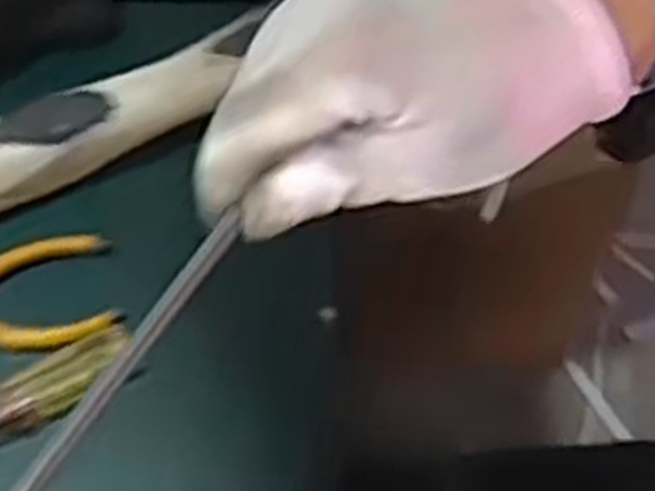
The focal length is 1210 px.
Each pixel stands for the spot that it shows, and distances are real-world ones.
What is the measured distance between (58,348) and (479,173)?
7.92 inches

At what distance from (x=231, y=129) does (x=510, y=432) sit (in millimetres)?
937

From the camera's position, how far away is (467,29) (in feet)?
1.167

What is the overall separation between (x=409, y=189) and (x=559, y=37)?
6.5 centimetres

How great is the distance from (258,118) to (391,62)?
4.1 centimetres

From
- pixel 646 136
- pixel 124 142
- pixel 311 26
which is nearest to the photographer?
pixel 311 26

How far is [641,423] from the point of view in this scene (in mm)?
1279

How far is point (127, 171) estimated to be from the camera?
52.4 cm

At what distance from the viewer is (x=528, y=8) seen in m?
0.378

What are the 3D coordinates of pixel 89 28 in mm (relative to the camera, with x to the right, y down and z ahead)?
(-110, -101, 558)

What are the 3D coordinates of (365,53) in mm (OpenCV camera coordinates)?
(11, -55, 348)

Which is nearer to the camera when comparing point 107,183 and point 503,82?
point 503,82

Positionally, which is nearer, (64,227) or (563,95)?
(563,95)

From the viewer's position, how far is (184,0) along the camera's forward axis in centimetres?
58.1

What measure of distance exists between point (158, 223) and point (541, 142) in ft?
0.652

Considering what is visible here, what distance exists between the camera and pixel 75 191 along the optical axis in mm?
522

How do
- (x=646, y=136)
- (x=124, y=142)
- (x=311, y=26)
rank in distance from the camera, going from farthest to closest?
(x=124, y=142) > (x=646, y=136) > (x=311, y=26)

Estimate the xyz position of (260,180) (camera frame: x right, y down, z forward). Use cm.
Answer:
(-2.0, -1.9, 35.9)

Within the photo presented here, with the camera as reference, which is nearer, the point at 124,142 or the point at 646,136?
the point at 646,136

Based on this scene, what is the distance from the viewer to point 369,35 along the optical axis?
34.9 cm

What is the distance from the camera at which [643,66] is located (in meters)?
0.398

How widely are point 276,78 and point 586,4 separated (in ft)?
0.354

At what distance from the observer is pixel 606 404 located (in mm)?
1279
